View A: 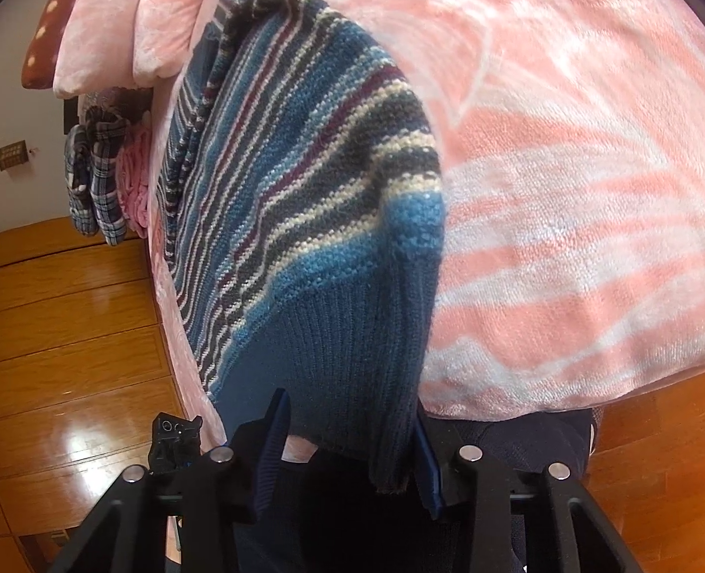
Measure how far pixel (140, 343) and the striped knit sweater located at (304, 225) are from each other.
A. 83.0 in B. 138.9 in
A. 83.0 in
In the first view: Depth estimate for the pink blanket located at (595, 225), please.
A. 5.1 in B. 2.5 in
B. 2.5 in
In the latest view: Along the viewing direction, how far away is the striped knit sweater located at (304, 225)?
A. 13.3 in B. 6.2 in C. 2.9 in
B. 6.2 in
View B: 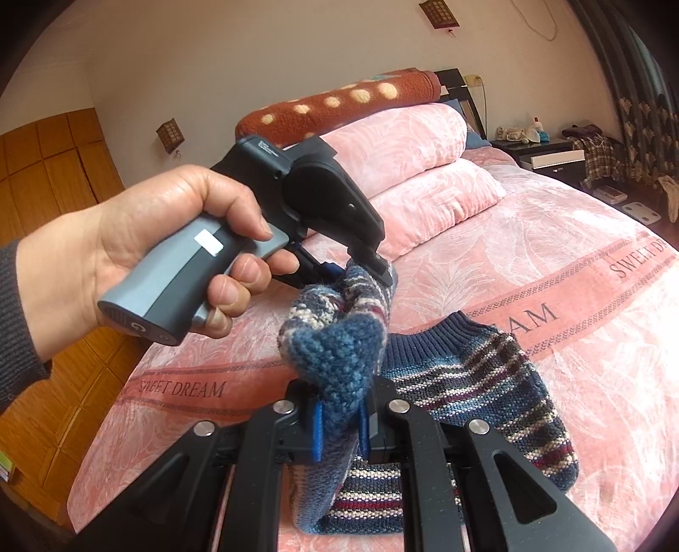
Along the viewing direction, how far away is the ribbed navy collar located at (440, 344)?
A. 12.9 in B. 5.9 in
A. 12.9 in
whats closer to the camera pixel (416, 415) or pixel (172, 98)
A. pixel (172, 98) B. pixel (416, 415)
B. pixel (416, 415)
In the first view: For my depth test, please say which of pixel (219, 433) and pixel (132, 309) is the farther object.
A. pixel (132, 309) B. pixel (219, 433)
A. pixel (132, 309)
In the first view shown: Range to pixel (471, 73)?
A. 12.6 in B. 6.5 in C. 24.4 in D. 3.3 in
D. 3.3 in
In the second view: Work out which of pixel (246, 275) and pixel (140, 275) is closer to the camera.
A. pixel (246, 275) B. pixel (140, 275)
B. pixel (140, 275)
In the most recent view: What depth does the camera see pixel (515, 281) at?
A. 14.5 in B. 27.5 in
A. 14.5 in
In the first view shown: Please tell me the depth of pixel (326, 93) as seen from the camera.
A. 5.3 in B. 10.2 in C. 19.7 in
A. 5.3 in
